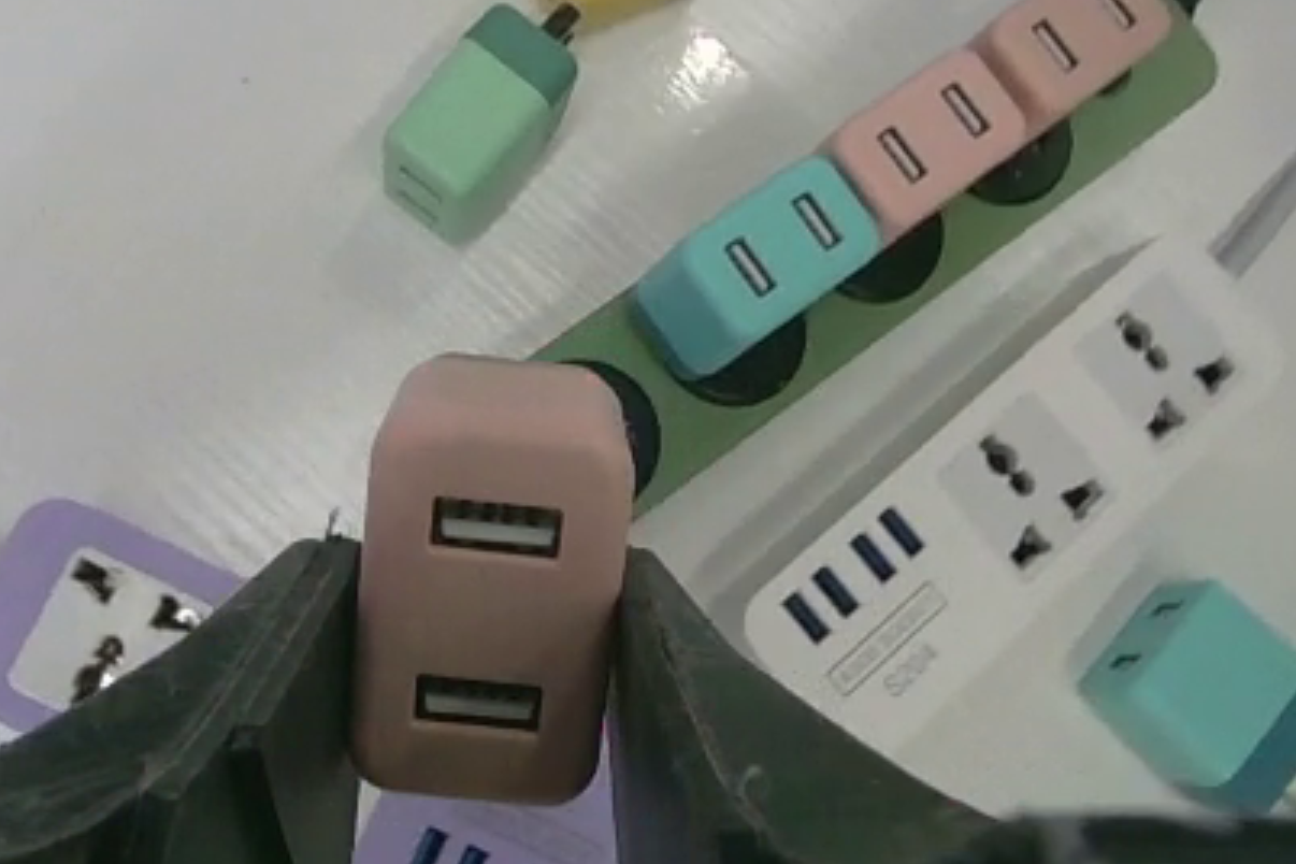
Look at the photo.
Question: Would the camera flash's light be stronger by the time it reached the long green power strip at 762,375 than at the pink two-port charger plug at 491,485?
Answer: no

Question: Suppose the teal plug at 756,265 and the pink two-port charger plug at 491,485 switched positions. On which side of the pink two-port charger plug at 491,485 would the teal plug at 756,265 then be, right or left?
Answer: left

Question: Moving straight from the camera at a steady speed, which of the teal plug at 756,265 or the pink two-port charger plug at 491,485 would be reached later?
Answer: the teal plug

Question: Which is horizontally closer to the right edge of the image, the teal plug at 756,265 or the pink two-port charger plug at 491,485?
Answer: the teal plug

Question: With 12 o'clock as straight ahead, which is closer to the direction of the purple power strip at 85,607 for a viewer in front of the camera looking back at it: 9 o'clock or 3 o'clock?
Answer: 3 o'clock

Question: With a horizontal ruler's zero at the left edge of the photo, which has the smaller reading, the purple power strip at 85,607 or the long green power strip at 762,375?
Answer: the purple power strip

